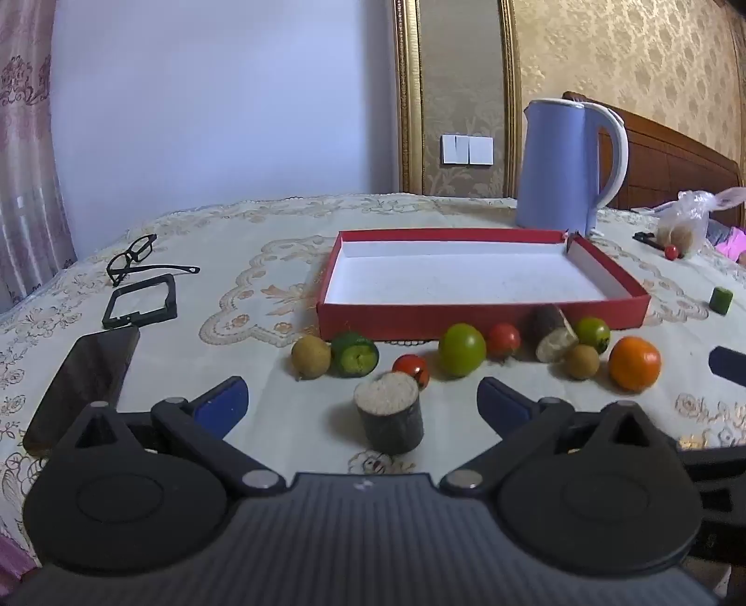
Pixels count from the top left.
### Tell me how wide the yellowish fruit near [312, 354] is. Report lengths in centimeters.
2.7 cm

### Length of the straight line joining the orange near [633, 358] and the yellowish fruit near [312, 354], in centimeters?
22.7 cm

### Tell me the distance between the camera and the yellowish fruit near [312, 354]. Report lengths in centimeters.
22.8 cm

